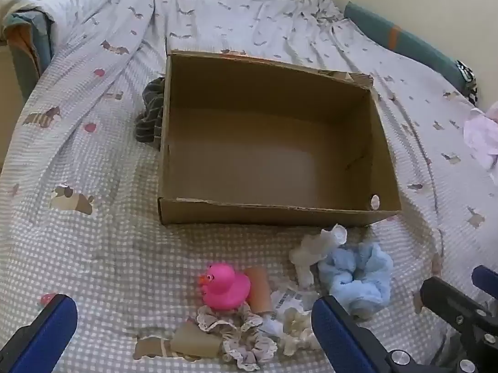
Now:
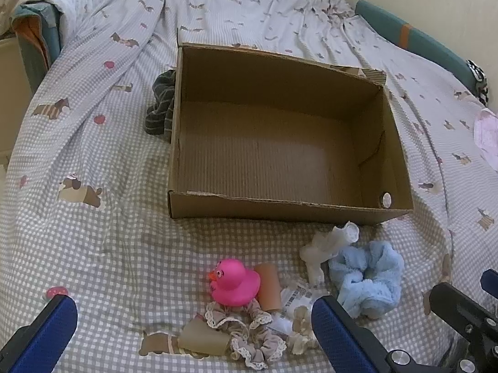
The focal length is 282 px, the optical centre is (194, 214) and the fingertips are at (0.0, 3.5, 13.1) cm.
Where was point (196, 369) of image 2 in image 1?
[190, 372]
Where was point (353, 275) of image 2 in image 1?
[342, 276]
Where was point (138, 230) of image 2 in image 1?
[130, 237]
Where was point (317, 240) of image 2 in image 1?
[306, 243]
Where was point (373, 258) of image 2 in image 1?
[362, 259]
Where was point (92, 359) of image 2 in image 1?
[87, 363]
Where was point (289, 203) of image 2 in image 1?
[277, 208]
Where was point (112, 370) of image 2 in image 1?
out of view
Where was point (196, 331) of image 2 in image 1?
[188, 334]
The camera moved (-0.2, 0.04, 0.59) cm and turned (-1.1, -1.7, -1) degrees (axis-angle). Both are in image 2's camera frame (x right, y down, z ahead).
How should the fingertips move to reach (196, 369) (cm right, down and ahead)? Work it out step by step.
Match in image 1: (190, 372)
Lens distortion: too large to triangulate
Depth ≈ 21.2 cm
Right of the camera ≈ 0.2 cm
Down from the camera ≈ 13.1 cm
Offset = (right, down, depth) − fingertips = (0.2, 13.1, 21.2) − (0.0, 3.5, 13.1) = (0.2, 9.6, 8.1) cm
Would closing now pinch that exact spot? no
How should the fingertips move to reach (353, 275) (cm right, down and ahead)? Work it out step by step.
Match in image 1: (342, 276)
Lens distortion: too large to triangulate
Depth ≈ 25.9 cm
Right of the camera ≈ 16.8 cm
Down from the camera ≈ 6.5 cm
Offset = (right, down, depth) − fingertips = (16.8, 6.5, 25.9) − (0.0, 3.5, 13.1) = (16.8, 3.0, 12.8) cm
Would closing now pinch that exact spot? no
